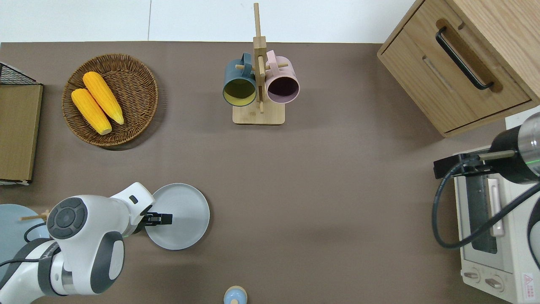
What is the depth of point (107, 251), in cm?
52.2
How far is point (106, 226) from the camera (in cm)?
53.7
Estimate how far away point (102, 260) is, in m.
0.512
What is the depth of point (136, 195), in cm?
64.2
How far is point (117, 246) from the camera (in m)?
0.546
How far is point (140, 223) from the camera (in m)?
0.682
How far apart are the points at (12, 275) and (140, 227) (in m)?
0.235
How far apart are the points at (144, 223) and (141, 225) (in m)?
0.013
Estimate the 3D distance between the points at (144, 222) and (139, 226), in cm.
1.9
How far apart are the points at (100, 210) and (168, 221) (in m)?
0.259
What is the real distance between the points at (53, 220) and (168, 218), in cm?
29.2
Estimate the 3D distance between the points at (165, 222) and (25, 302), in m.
0.297
